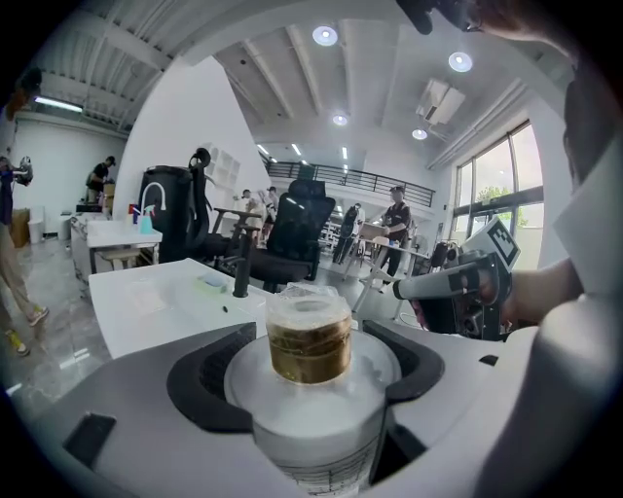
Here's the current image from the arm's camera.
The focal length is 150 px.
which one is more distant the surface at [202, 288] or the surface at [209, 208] The surface at [209, 208].
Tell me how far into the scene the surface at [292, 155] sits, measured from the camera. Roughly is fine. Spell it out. Five hundred eighty-five centimetres.
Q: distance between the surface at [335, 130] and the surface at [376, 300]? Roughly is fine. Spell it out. Six hundred seventy-four centimetres.
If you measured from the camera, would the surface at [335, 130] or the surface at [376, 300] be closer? The surface at [376, 300].
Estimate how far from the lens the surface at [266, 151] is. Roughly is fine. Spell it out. Six hundred seven centimetres.
